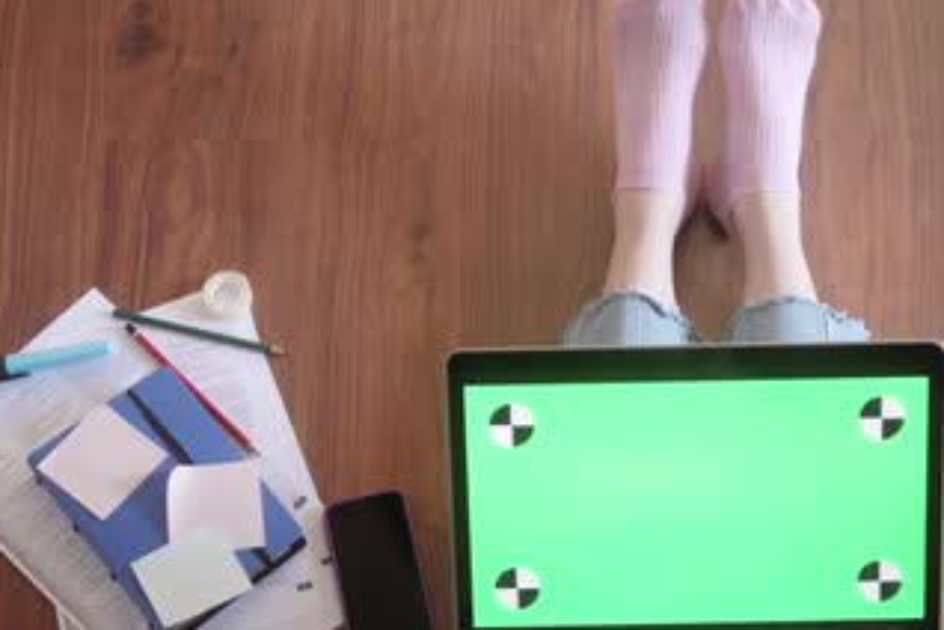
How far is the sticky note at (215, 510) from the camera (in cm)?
114.4
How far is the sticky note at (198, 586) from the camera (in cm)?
111.8
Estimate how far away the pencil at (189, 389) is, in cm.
119.7
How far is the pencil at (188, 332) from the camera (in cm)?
123.3
